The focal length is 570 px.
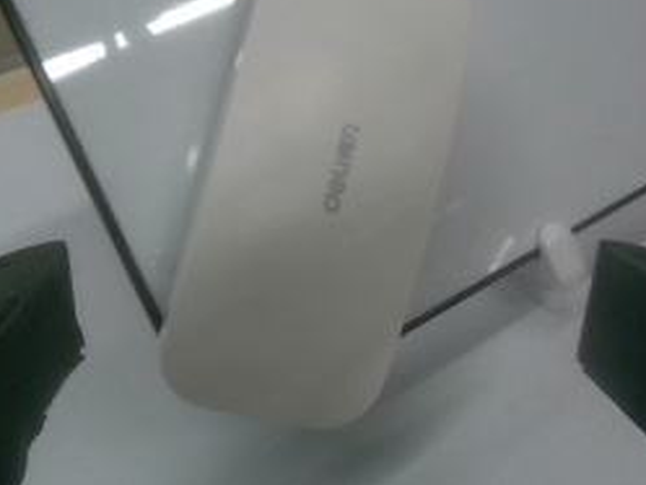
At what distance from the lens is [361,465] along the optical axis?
0.185m

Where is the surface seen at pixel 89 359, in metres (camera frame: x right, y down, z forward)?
(-0.092, 0.046, 0.214)

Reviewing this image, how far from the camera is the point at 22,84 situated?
1.299ft

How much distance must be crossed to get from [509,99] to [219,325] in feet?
0.409

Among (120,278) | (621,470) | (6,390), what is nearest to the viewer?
(6,390)

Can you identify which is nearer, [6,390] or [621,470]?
[6,390]

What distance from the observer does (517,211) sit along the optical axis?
0.201 m

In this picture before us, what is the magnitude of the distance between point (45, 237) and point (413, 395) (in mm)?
183

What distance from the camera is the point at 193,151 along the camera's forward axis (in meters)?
0.156

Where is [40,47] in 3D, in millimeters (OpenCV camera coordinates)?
(-74, -51, 140)

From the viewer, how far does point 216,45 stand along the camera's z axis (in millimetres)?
157

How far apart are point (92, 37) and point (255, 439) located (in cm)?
13.6

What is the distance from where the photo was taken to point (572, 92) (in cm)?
20.7

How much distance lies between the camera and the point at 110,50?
146mm

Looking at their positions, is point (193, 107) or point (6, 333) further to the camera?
point (193, 107)

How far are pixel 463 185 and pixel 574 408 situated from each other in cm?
8.2

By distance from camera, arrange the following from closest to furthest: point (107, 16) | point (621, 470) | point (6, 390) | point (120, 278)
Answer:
point (6, 390)
point (107, 16)
point (621, 470)
point (120, 278)

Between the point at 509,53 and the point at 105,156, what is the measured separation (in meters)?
0.138

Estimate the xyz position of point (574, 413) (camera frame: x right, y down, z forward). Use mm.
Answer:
(82, 56, 194)

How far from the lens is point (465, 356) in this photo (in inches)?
8.21

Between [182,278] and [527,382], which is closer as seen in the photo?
[182,278]

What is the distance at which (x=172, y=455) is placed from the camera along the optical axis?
188 millimetres

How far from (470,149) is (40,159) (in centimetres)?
23.2
